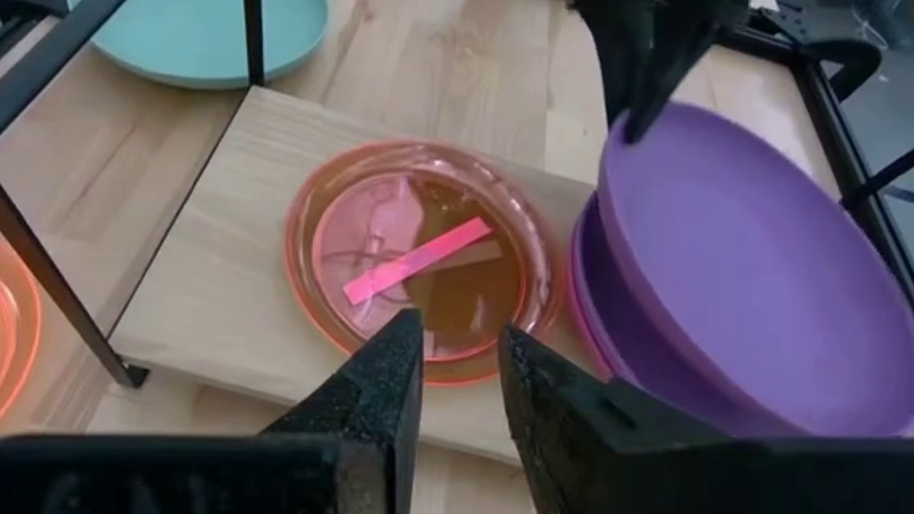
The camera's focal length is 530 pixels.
sideways offset of the large purple plate @ (756, 252) from fingertips = Right by 20.0 centimeters
fingers to the large purple plate @ (756, 252) forward along the approach axis = 19.2 centimeters
